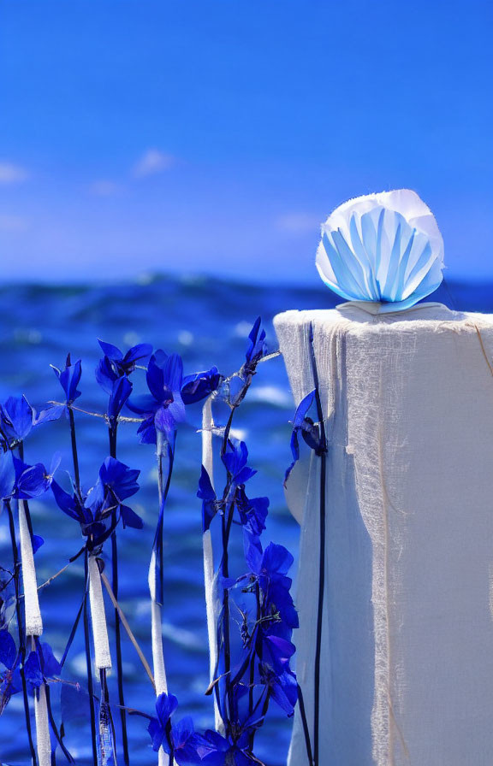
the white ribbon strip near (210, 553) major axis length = 0.18 metres.
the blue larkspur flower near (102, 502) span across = 0.05 metres.
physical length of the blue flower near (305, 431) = 0.06 metres.
